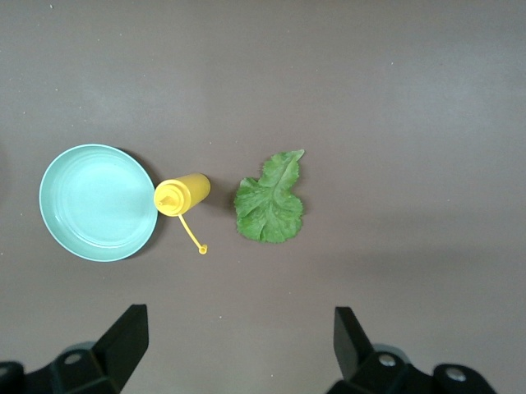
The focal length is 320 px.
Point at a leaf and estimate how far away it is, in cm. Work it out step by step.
Pixel: (269, 211)
Endpoints: (268, 241), (269, 160)
Span in the image = √((269 - 268)² + (241 - 160)²) = 81 px
Real span ≈ 13.9 cm
Depth = focal length × real span / span in the image = 320 × 13.9 / 81 = 54.9 cm
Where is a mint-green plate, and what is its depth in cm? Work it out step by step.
Pixel: (97, 207)
Endpoints: (98, 144), (98, 261)
Span in the image = 261 - 144 = 117 px
Real span ≈ 19.7 cm
Depth = focal length × real span / span in the image = 320 × 19.7 / 117 = 53.9 cm
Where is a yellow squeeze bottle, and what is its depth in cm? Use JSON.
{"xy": [177, 194], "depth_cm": 38.9}
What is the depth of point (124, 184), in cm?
53.5
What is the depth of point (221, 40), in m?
0.50
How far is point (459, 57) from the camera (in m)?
0.49
